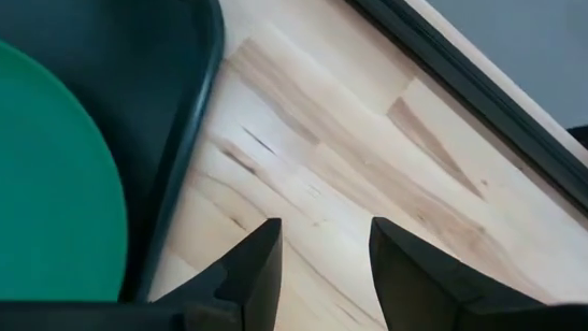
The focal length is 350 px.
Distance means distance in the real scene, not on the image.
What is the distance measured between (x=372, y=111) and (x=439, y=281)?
22.0 cm

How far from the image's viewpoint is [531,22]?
124.4 cm

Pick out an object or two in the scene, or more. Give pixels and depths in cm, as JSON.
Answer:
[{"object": "tray", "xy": [147, 102], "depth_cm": 25.2}]

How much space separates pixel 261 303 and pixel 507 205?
27.7 cm

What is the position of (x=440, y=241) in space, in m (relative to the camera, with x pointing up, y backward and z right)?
(-0.060, -0.274, 0.116)

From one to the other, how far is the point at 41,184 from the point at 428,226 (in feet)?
0.925

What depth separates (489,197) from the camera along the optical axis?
11.03 inches

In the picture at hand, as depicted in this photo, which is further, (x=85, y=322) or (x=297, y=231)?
(x=297, y=231)

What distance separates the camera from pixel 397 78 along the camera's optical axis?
276 millimetres

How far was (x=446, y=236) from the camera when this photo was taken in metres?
0.274

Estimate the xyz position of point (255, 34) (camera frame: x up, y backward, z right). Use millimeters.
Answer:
(99, -265, -29)

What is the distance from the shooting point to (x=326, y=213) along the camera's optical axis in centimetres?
26.4

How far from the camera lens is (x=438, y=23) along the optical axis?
273 mm

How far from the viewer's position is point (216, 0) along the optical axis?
0.792ft

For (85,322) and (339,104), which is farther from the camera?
(339,104)

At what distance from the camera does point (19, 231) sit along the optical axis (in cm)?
23.1

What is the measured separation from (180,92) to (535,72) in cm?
139.2

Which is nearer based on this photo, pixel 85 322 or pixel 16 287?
pixel 85 322
